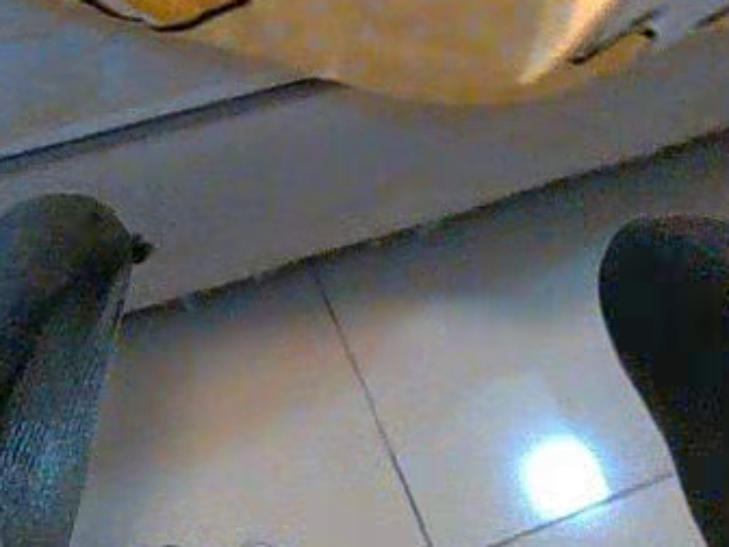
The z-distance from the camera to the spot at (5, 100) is 43 centimetres.
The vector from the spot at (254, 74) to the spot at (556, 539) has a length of 41 centimetres.
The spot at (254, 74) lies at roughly 48 centimetres from the camera.
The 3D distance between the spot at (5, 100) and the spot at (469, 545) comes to 45 centimetres.
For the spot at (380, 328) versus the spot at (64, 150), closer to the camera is the spot at (64, 150).
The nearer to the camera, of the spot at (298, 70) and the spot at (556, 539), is the spot at (298, 70).
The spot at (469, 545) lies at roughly 67 centimetres from the camera.
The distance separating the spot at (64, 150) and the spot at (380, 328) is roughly 33 centimetres.
